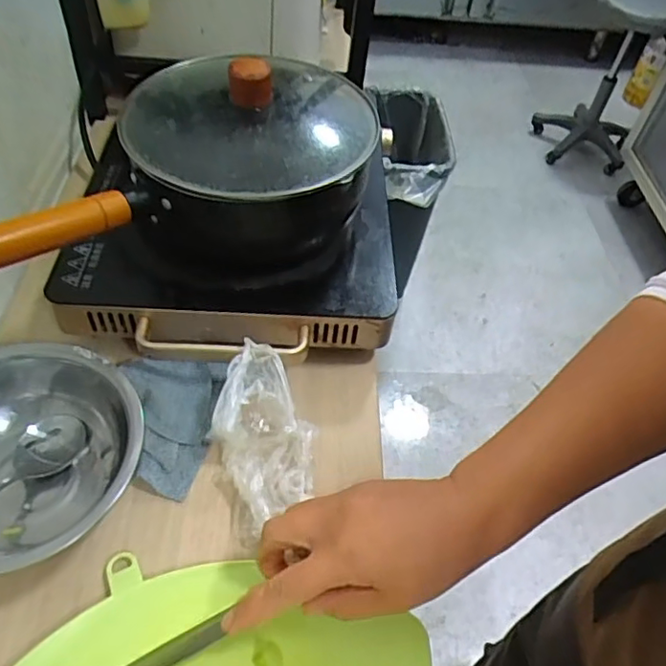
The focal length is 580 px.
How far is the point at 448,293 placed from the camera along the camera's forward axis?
1734 millimetres

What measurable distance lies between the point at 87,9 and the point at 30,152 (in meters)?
0.223

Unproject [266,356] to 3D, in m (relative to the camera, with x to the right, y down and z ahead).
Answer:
(-0.052, 0.018, 0.454)

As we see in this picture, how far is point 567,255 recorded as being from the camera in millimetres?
1876

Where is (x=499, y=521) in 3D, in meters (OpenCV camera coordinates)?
(0.093, 0.106, 0.326)

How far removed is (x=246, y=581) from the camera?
0.387 meters

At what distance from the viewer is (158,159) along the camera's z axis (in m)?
0.444

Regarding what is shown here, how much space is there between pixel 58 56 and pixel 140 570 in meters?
0.590

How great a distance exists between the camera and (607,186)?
2.138m

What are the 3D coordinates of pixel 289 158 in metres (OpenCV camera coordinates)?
(-0.033, -0.131, 0.439)

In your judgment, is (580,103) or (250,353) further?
(580,103)

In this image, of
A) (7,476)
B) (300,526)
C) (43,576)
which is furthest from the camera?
(7,476)

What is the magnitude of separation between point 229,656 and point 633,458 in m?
0.275

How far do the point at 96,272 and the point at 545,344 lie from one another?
4.444 feet

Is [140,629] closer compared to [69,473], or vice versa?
[140,629]

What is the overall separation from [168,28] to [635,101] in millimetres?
2373

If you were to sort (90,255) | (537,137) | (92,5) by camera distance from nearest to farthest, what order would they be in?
1. (90,255)
2. (92,5)
3. (537,137)

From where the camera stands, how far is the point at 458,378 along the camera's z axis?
60.67 inches

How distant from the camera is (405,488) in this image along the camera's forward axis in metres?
0.362

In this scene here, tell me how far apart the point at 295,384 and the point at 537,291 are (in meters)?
1.413

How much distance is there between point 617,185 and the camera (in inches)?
83.97

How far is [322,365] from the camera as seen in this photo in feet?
1.678

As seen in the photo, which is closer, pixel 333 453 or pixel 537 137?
pixel 333 453
